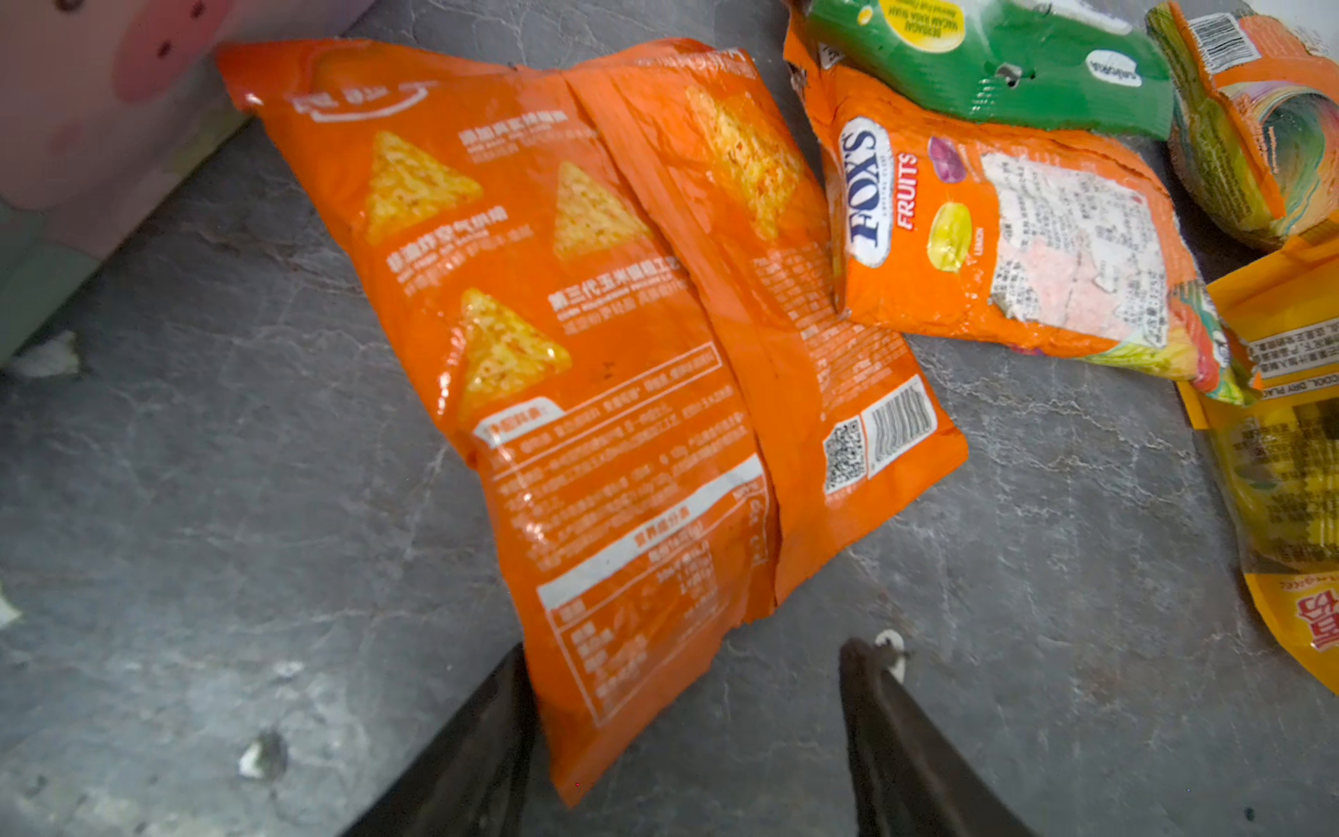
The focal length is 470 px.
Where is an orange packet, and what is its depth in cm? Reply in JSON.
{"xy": [527, 283], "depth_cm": 8.3}
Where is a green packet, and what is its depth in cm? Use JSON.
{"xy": [1015, 62], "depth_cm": 13.8}
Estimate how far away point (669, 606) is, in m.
0.087
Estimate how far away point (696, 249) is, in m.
0.100
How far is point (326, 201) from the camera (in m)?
0.086
